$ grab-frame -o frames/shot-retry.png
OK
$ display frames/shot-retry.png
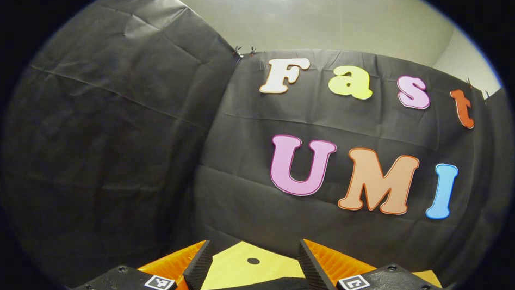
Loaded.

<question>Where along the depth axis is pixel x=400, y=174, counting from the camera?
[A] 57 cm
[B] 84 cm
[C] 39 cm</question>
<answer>[A] 57 cm</answer>
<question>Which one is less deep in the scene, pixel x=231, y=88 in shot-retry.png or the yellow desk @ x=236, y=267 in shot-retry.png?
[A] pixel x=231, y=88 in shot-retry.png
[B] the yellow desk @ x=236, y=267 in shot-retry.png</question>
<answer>[B] the yellow desk @ x=236, y=267 in shot-retry.png</answer>
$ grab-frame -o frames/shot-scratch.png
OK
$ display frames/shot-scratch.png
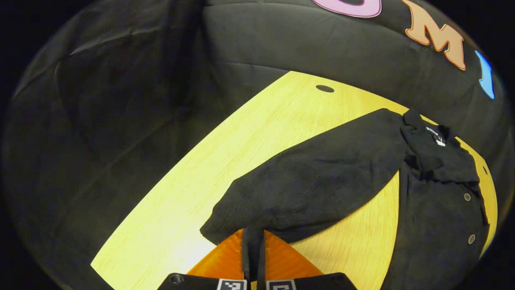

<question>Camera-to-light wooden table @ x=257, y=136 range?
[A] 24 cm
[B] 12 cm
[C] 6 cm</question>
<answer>[A] 24 cm</answer>
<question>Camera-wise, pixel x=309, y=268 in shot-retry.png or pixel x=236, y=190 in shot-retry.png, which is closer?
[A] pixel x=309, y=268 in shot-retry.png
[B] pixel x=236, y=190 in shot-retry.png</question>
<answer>[A] pixel x=309, y=268 in shot-retry.png</answer>
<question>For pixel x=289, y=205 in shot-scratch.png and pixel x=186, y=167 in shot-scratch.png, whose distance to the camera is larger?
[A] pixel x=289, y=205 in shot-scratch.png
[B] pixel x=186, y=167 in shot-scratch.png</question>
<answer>[B] pixel x=186, y=167 in shot-scratch.png</answer>
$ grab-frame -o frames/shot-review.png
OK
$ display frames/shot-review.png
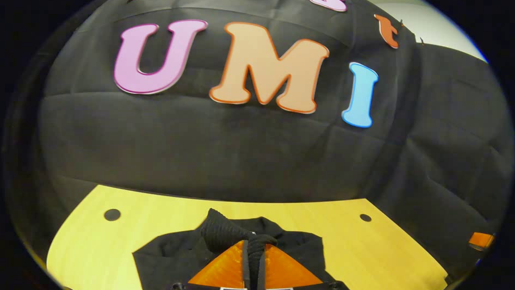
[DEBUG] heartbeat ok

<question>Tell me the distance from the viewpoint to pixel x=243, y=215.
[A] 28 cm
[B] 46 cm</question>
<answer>[B] 46 cm</answer>
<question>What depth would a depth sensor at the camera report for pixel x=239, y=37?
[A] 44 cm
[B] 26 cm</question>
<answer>[A] 44 cm</answer>
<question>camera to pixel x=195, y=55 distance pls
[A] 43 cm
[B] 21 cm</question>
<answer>[A] 43 cm</answer>
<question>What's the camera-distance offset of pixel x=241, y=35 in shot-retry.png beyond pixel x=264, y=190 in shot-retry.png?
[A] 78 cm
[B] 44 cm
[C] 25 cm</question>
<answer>[C] 25 cm</answer>
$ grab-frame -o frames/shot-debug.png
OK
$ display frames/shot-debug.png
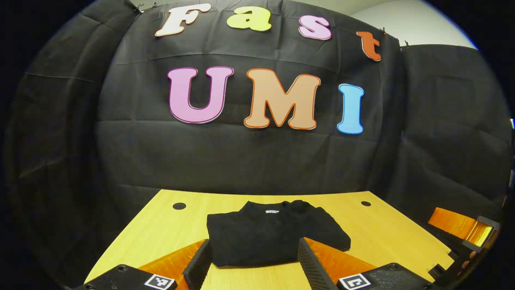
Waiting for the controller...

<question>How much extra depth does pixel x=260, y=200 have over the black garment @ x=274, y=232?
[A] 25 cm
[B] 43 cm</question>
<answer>[A] 25 cm</answer>
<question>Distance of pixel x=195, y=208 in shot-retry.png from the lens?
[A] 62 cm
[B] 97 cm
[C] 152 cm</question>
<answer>[B] 97 cm</answer>
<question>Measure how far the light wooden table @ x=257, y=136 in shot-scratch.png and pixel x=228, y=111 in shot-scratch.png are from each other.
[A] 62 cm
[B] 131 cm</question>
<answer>[A] 62 cm</answer>
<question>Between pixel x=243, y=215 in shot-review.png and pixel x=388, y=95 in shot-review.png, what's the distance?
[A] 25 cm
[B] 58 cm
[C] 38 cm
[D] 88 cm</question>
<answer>[D] 88 cm</answer>
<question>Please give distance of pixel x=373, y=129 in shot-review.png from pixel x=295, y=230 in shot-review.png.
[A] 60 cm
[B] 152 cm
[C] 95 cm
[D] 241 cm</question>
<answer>[A] 60 cm</answer>
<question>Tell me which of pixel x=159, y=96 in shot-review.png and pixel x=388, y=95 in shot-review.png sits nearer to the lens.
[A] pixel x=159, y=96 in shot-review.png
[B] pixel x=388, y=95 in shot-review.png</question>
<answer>[A] pixel x=159, y=96 in shot-review.png</answer>
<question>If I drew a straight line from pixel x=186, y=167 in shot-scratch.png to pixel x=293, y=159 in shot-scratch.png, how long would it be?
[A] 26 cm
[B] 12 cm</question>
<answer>[B] 12 cm</answer>
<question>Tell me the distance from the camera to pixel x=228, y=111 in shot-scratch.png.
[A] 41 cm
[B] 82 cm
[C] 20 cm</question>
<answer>[B] 82 cm</answer>
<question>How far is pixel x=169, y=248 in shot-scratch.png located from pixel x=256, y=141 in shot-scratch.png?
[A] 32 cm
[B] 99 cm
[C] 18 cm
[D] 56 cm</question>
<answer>[C] 18 cm</answer>
